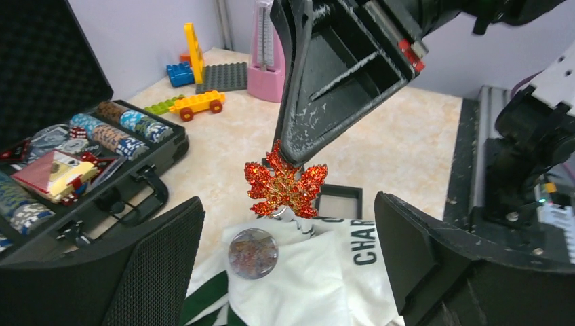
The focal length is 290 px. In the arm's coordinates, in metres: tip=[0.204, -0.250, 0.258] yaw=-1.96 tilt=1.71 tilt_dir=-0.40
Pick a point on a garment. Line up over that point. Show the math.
Garment: pixel (324, 288)
Going straight down, the gripper lands at: (292, 202)
Gap right in the picture ~ 0.022 m
Gap up in the picture ~ 0.039 m (measured in the arm's xy plane; from this camera angle, the point appears below the landing spot)
Picture right, in the arm's axes = (cos(yaw), sin(yaw)) = (cos(-1.96), sin(-1.96)) = (-0.379, -0.925)
Picture up, in the arm's axes = (-sin(yaw), cos(yaw)) = (0.925, -0.379)
Move = gap right * picture right + gap up * picture up = 0.022 * (-0.379, -0.925) + 0.039 * (0.925, -0.379) = (0.028, -0.035) m
New position = tip + move = (0.204, -0.250) + (0.028, -0.035) = (0.232, -0.285) m
Distance to move = sqrt(0.028**2 + (-0.035)**2) = 0.045 m
Lined up already (within 0.02 m)? 0.045 >= 0.02, so no
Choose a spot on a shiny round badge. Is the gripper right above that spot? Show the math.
Shiny round badge: pixel (252, 254)
Going straight down, the gripper lands at: (292, 202)
Gap right in the picture ~ -0.042 m
Gap up in the picture ~ 0.040 m (measured in the arm's xy plane; from this camera angle, the point appears below the landing spot)
Picture right, in the arm's axes = (cos(yaw), sin(yaw)) = (cos(-1.96), sin(-1.96)) = (-0.379, -0.925)
Picture up, in the arm's axes = (-sin(yaw), cos(yaw)) = (0.925, -0.379)
Move = gap right * picture right + gap up * picture up = -0.042 * (-0.379, -0.925) + 0.040 * (0.925, -0.379) = (0.053, 0.024) m
New position = tip + move = (0.204, -0.250) + (0.053, 0.024) = (0.257, -0.226) m
Distance to move = sqrt(0.053**2 + 0.024**2) = 0.058 m
Lined up (within 0.02 m)? 0.058 >= 0.02, so no
